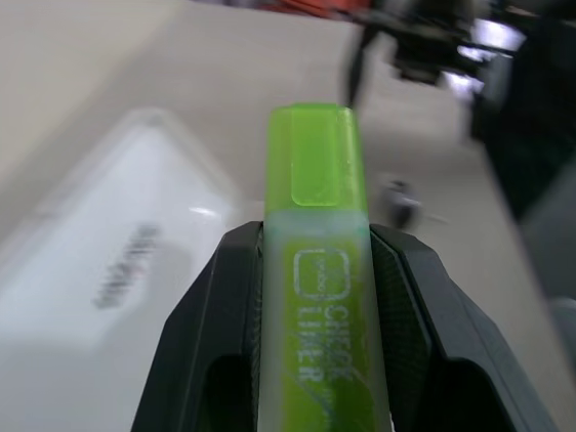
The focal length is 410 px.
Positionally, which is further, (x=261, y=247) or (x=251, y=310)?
(x=261, y=247)

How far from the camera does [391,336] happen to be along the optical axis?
7.3 centimetres

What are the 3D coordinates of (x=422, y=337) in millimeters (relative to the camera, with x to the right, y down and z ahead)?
(20, 18, 61)

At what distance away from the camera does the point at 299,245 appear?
0.085 m

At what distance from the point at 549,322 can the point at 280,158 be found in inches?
9.52

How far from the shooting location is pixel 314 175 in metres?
0.096

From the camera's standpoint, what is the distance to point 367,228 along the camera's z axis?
0.089m

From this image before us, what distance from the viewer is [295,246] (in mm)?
85

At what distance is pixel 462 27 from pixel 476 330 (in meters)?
0.266

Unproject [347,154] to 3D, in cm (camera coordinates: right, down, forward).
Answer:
(1.5, -1.5, 10.0)

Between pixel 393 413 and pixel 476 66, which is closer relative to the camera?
pixel 393 413

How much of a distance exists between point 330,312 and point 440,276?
21 mm

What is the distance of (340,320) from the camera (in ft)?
0.251

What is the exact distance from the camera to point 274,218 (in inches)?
3.54

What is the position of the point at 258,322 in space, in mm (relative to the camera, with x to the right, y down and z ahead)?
(-5, 19, 73)

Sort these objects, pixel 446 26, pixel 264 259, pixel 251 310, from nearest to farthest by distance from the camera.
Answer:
pixel 251 310 < pixel 264 259 < pixel 446 26

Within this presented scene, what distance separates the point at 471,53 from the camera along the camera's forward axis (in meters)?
0.271

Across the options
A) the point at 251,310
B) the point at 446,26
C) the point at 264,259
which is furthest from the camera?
the point at 446,26

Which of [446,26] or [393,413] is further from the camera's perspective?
[446,26]

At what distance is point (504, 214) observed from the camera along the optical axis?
34.2 cm
